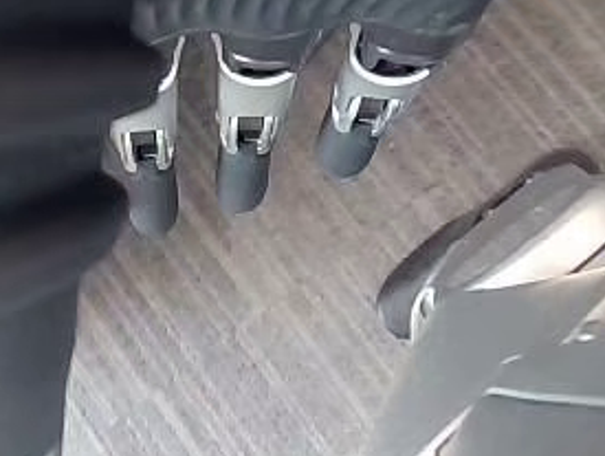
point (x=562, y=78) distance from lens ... 555 mm
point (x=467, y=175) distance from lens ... 558 mm
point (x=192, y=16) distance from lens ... 77 mm
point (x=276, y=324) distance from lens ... 571 mm
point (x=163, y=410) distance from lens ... 579 mm
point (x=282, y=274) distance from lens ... 573 mm
